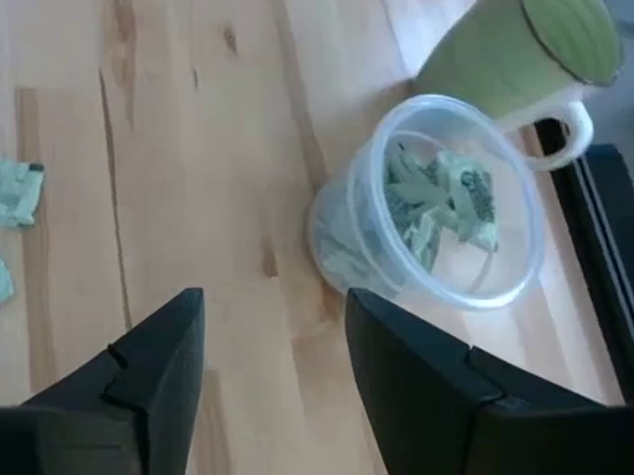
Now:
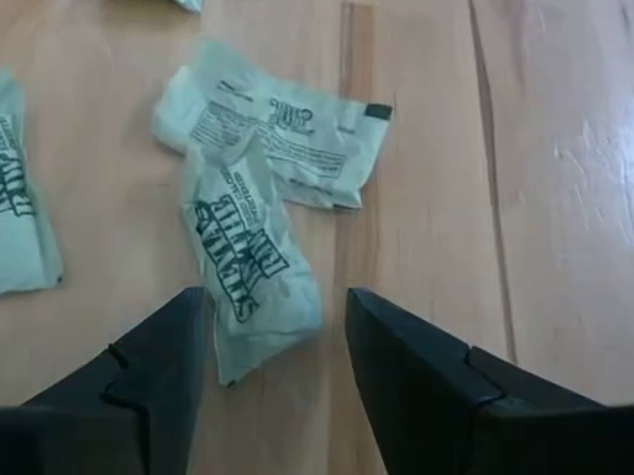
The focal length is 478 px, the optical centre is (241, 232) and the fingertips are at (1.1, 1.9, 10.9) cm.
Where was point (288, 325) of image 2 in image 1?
out of view
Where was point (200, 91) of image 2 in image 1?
out of view
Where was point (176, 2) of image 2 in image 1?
out of view
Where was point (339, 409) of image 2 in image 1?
[31, 330]
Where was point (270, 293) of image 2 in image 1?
out of view
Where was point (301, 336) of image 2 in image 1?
[3, 299]
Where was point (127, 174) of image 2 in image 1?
out of view
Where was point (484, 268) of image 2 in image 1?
[108, 243]
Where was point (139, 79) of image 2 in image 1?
out of view
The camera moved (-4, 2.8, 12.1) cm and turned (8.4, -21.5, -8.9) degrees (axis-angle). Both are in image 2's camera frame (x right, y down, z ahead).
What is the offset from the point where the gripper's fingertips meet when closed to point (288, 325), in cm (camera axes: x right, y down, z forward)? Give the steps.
Match in image 1: out of view, so can't triangulate
Depth ≈ 10.3 cm
Right of the camera = (x - centre x) * depth / focal length = (288 - 241) * 10.3 / 478 = 1.0 cm
Down from the camera = (y - centre y) * depth / focal length = (325 - 232) * 10.3 / 478 = 2.0 cm
Offset = (right, down, depth) - fingertips = (1.0, 2.0, 10.3) - (1.1, 1.9, 10.9) = (-0.1, 0.1, -0.6) cm
Between the fingers? yes
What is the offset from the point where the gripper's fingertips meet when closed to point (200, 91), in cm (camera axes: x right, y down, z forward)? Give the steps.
Match in image 1: out of view, so can't triangulate
Depth ≈ 12.8 cm
Right of the camera = (x - centre x) * depth / focal length = (200 - 241) * 12.8 / 478 = -1.1 cm
Down from the camera = (y - centre y) * depth / focal length = (91 - 232) * 12.8 / 478 = -3.8 cm
Offset = (right, down, depth) - fingertips = (-1.1, -3.8, 12.8) - (1.1, 1.9, 10.9) = (-2.2, -5.7, 1.9) cm
Between the fingers? no
